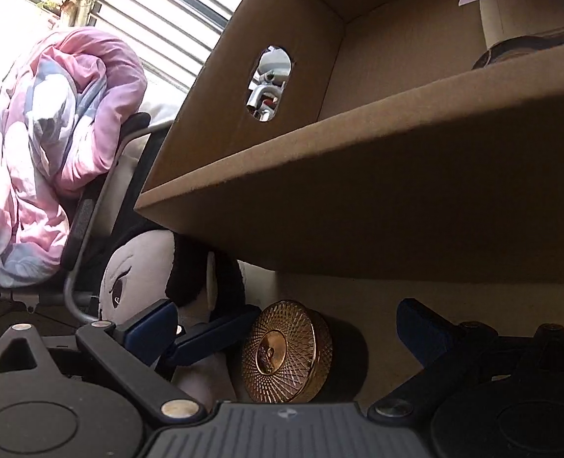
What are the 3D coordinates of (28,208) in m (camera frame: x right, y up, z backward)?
(-0.400, 0.027, -0.476)

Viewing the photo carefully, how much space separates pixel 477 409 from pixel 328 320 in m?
0.165

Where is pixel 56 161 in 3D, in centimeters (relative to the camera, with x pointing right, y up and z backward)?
(-33.7, 9.7, -46.5)

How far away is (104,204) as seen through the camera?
551mm

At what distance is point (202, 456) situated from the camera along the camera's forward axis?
47 millimetres

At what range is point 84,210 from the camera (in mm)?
509

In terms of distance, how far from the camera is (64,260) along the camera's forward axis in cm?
49.4

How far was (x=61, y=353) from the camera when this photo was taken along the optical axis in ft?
0.255

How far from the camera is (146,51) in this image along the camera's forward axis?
1278mm

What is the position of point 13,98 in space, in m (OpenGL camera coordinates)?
(-0.469, 0.221, -0.481)

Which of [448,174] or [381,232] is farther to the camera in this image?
[381,232]

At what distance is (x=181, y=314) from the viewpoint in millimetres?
219

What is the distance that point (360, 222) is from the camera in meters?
0.127

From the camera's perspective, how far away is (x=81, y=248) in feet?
1.699

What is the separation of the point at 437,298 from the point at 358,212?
80 millimetres

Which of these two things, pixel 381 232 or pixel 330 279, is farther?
pixel 330 279

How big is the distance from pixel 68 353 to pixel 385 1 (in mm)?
362

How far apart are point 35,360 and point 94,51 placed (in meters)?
0.615

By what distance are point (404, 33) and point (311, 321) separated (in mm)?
239

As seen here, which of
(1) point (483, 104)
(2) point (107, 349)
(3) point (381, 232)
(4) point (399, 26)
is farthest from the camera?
(4) point (399, 26)

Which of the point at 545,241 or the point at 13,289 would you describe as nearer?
the point at 545,241

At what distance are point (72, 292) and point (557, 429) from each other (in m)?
0.614

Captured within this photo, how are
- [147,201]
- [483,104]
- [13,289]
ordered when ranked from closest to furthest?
[483,104]
[147,201]
[13,289]
